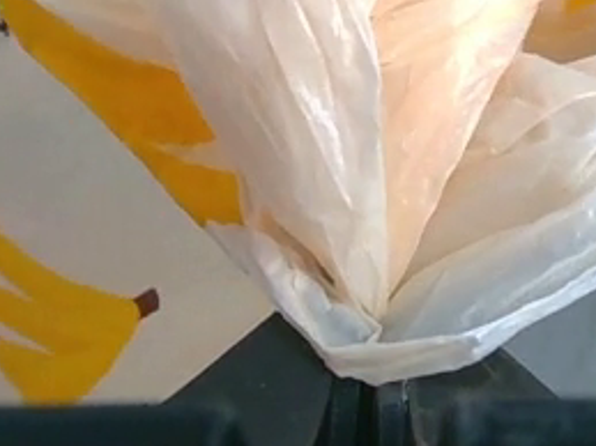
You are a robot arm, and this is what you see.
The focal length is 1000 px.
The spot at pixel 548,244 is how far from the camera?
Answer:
It's about 10.0 centimetres away.
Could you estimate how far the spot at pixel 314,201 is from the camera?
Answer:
It's about 10.0 centimetres away.
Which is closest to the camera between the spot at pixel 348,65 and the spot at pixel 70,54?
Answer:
Pretty sure it's the spot at pixel 348,65.
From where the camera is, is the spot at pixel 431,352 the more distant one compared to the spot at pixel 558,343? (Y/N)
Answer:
N
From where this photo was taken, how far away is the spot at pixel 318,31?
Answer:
It's roughly 10.0 centimetres from the lens.
